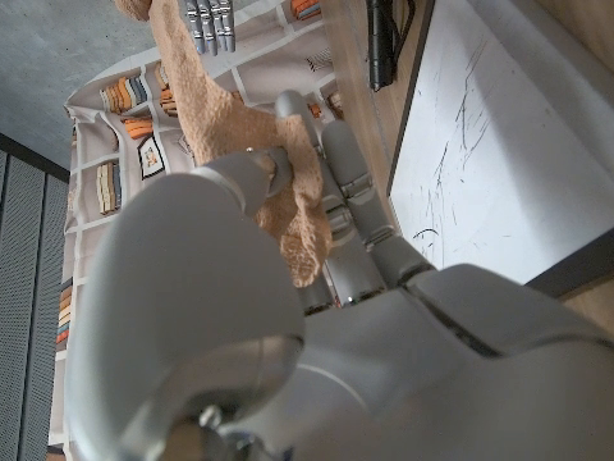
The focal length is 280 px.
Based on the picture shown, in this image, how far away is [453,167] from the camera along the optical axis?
0.794 ft

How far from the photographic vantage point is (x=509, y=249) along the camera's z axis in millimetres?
193

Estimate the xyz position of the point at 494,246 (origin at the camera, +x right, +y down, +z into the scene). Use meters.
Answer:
(0.123, 0.010, 0.207)

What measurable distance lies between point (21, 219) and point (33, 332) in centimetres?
50.3

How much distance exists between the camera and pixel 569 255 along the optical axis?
0.494ft

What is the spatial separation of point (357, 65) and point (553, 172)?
1.526 ft

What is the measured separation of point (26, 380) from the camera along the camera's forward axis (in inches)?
43.94

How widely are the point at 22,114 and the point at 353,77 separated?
150.4 cm

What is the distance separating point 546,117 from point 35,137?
1.906 m

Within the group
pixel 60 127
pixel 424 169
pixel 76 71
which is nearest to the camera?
pixel 424 169

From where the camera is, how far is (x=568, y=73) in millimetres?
137

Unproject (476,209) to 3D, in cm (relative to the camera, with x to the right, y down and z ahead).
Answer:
(11.9, -1.3, 22.0)

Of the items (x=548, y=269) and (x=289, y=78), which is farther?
(x=289, y=78)

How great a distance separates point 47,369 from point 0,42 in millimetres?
1276

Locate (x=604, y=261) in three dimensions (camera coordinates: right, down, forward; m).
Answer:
(0.122, 0.012, 0.135)

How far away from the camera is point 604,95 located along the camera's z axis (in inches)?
5.00

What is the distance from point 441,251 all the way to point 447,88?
0.432 ft

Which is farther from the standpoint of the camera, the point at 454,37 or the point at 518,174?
the point at 454,37

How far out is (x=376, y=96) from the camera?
0.455 m

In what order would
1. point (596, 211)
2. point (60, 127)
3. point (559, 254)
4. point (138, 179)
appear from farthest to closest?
point (60, 127) > point (138, 179) > point (559, 254) > point (596, 211)

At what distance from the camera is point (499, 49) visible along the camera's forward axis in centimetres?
17.3

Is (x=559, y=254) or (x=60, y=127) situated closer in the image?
(x=559, y=254)

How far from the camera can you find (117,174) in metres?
0.815
